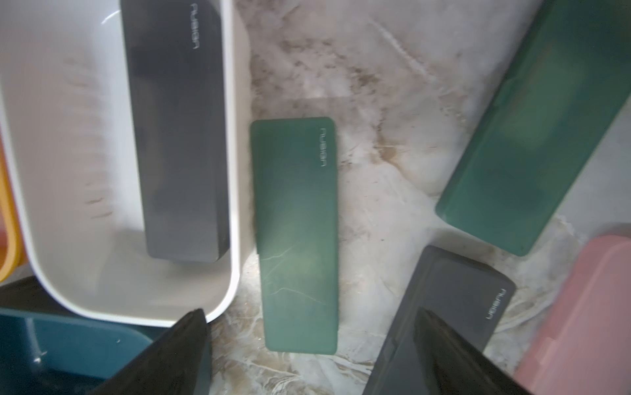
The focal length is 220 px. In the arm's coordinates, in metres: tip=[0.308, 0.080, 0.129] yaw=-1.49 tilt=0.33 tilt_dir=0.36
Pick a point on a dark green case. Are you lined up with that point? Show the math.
Dark green case: at (294, 232)
Spot straight below the gripper: (322, 244)
Gap right in the picture: about -0.023 m
Gap up in the picture: about 0.009 m
Picture right, in the arm's axes = (cos(yaw), sin(yaw)) = (cos(-1.49), sin(-1.49)) = (0.081, -0.997)
Picture up, in the arm's axes = (-sin(yaw), cos(yaw)) = (0.997, 0.081)
Move = gap right * picture right + gap up * picture up = -0.023 * (0.081, -0.997) + 0.009 * (0.997, 0.081) = (0.007, 0.024) m
New position = tip + move = (0.308, 0.080) + (0.007, 0.024) = (0.315, 0.104) m
Length of the move = sqrt(0.007^2 + 0.024^2) = 0.025 m
Lined up (within 0.02 m)? 0.025 >= 0.02, so no
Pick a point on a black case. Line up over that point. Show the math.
Black case: at (454, 297)
Spot straight below the gripper: (322, 244)
Gap right in the picture: about 0.110 m
Gap up in the picture: about -0.040 m
Picture right, in the arm's axes = (cos(yaw), sin(yaw)) = (cos(-1.49), sin(-1.49)) = (0.081, -0.997)
Picture up, in the arm's axes = (-sin(yaw), cos(yaw)) = (0.997, 0.081)
Move = gap right * picture right + gap up * picture up = 0.110 * (0.081, -0.997) + (-0.040) * (0.997, 0.081) = (-0.031, -0.113) m
New position = tip + move = (0.308, 0.080) + (-0.031, -0.113) = (0.277, -0.033) m
Length of the move = sqrt((-0.031)^2 + (-0.113)^2) = 0.117 m
Lined up before moving (within 0.02 m)? 0.117 >= 0.02, so no
